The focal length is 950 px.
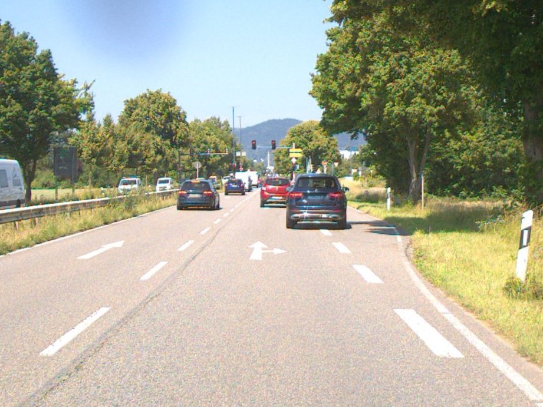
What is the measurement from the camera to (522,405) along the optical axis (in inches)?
257

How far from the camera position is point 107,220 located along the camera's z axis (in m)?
31.1

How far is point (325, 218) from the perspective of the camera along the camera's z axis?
92.0 ft

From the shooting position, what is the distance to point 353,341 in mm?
9020

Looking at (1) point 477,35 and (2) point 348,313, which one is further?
(1) point 477,35

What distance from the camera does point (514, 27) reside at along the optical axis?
23902 millimetres

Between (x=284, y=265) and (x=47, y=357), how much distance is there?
926 centimetres

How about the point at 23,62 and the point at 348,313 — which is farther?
the point at 23,62

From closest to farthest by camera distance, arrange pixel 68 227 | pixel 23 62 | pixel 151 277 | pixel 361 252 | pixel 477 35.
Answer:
pixel 151 277 < pixel 361 252 < pixel 477 35 < pixel 68 227 < pixel 23 62

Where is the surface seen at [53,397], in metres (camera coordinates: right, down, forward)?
(-1.52, 1.30, 6.73)

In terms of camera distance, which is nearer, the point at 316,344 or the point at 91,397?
the point at 91,397

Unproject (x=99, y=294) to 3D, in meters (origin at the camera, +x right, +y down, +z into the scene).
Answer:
(-2.26, 1.15, 12.68)

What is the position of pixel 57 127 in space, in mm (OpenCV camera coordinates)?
(-15906, -5386, 71140)

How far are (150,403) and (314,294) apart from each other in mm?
6266

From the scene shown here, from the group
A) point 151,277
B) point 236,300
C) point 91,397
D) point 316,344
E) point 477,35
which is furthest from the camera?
point 477,35

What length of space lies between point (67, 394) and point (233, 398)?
117 cm

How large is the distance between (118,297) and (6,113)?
58.2 metres

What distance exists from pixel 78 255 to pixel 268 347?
10.9 meters

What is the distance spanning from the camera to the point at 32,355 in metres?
8.35

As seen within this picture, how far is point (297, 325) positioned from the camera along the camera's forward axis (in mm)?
10065

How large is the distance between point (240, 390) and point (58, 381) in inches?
56.1

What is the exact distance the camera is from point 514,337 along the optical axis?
30.1 feet

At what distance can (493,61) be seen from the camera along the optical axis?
2490cm
